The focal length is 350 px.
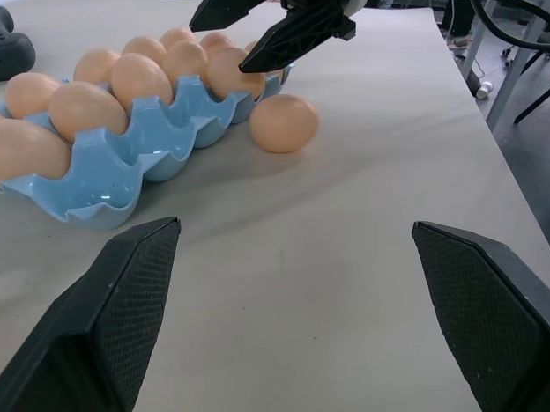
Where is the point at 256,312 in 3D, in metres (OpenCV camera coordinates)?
(-0.009, 0.050, 0.162)

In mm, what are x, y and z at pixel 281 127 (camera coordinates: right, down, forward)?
(4, -55, 243)

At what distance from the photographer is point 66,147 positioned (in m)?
0.204

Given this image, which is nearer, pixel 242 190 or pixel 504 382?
pixel 504 382

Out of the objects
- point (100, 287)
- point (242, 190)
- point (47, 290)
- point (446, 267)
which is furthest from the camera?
point (242, 190)

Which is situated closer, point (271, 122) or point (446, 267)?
point (446, 267)

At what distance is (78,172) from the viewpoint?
0.191 m

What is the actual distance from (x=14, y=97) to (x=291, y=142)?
0.180m

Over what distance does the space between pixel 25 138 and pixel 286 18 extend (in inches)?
7.05

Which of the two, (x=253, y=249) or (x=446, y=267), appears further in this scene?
(x=253, y=249)

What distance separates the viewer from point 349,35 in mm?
256

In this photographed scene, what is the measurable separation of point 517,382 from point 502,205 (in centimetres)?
20.4

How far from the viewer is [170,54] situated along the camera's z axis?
10.35 inches

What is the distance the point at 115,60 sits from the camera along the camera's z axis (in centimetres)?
25.1

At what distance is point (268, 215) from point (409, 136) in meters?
0.154

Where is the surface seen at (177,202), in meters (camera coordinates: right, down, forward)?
(-0.065, -0.002, 0.232)

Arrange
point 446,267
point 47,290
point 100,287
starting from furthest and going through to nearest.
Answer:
1. point 47,290
2. point 446,267
3. point 100,287

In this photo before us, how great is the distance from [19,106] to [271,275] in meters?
0.191

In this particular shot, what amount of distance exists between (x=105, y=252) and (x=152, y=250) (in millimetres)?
11

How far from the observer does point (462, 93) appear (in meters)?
0.365

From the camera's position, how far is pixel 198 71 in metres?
0.260

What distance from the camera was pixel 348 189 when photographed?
0.240m

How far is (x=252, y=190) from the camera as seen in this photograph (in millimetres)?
239
